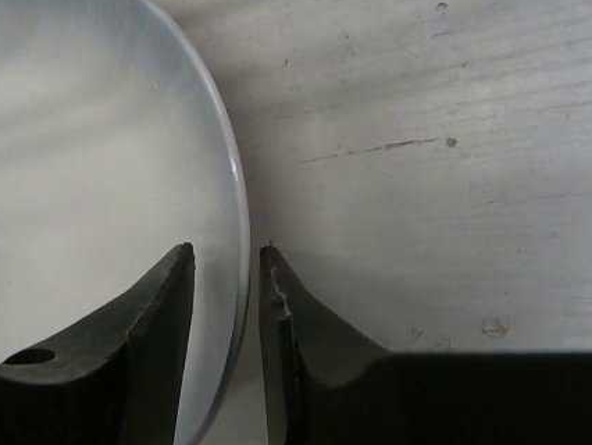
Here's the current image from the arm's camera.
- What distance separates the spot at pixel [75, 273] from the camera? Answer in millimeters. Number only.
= 195
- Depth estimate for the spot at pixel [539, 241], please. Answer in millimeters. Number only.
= 136
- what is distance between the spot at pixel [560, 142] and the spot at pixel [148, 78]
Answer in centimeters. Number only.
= 12
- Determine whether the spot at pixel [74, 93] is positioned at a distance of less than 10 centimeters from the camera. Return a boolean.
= False
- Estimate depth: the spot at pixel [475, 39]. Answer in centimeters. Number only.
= 14
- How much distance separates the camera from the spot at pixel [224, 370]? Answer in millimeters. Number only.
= 161
